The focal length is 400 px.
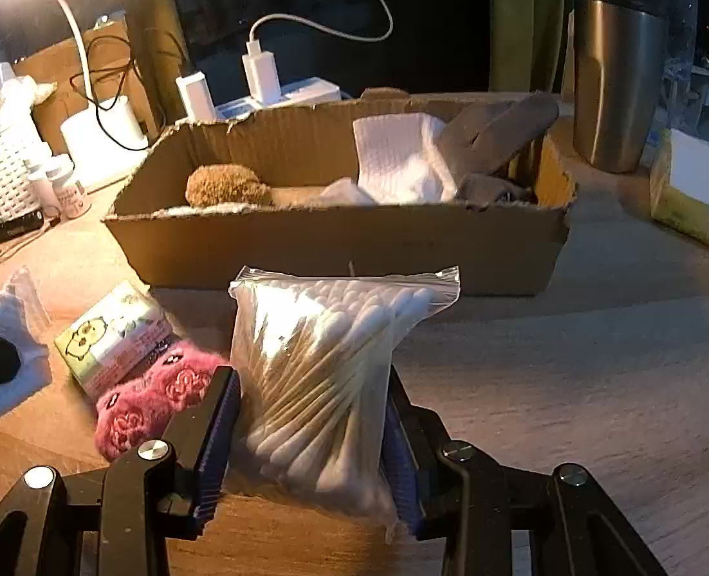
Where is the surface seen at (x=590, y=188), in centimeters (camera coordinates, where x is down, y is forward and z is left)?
(-7.9, 28.1, -20.0)

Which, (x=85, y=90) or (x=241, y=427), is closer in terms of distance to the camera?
(x=241, y=427)

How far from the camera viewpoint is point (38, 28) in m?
0.338

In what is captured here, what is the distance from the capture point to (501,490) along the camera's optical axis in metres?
0.067

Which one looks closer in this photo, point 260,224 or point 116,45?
point 260,224

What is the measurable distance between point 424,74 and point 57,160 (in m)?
0.805

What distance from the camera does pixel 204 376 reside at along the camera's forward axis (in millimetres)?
164

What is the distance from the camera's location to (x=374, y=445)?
0.093 metres

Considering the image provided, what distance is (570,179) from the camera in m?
0.171

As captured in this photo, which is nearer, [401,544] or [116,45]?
[401,544]

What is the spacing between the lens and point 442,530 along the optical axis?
0.227 ft

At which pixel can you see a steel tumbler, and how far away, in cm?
[619, 83], 23.5 cm

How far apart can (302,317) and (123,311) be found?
0.466 ft

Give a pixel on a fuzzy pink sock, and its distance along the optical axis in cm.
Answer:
(156, 401), 15.0 cm

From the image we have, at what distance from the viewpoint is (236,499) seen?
14.9 cm

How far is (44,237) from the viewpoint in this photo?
0.306 meters

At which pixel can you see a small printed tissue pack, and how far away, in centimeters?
[114,343], 18.3 centimeters

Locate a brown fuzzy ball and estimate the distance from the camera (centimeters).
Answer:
[223, 189], 23.6 centimeters

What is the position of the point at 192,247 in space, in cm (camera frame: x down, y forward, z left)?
(-2.2, 20.2, 8.8)

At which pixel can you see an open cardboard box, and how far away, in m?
(342,243), 0.188 m

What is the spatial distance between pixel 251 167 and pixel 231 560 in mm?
269

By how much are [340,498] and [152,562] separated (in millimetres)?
50

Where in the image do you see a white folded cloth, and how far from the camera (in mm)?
[400, 160], 275 mm
